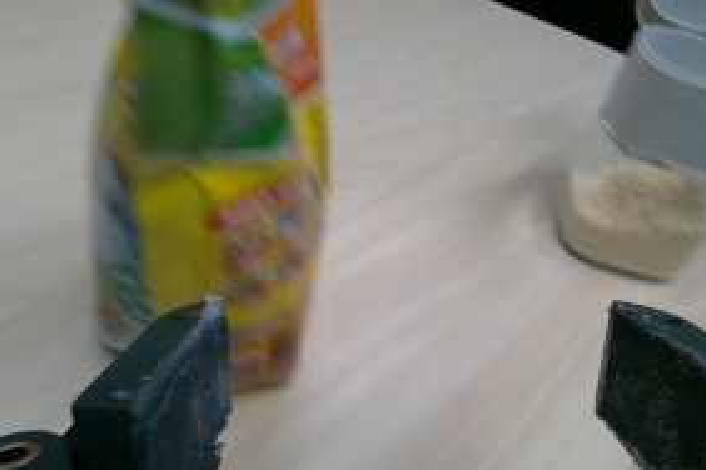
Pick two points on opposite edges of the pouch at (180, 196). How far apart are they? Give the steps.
Real size ≈ 6.6 cm
Edge pixels: (93, 196), (326, 196)
Size in the image = 326 − 93 = 233 px
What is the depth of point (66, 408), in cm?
18.5
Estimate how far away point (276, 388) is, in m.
0.20
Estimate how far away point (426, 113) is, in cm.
39.8
